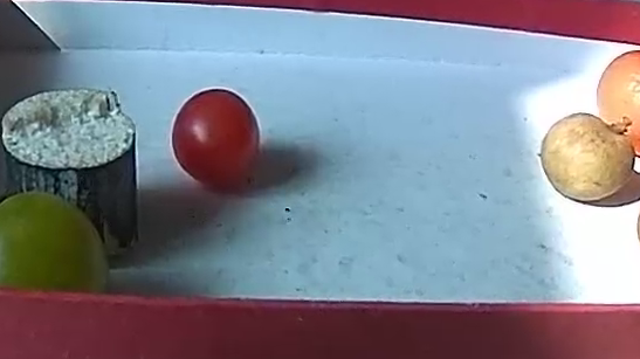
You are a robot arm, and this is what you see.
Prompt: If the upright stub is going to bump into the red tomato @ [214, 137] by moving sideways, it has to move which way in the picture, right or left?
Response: Right

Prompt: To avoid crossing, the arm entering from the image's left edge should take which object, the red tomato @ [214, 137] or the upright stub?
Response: The upright stub

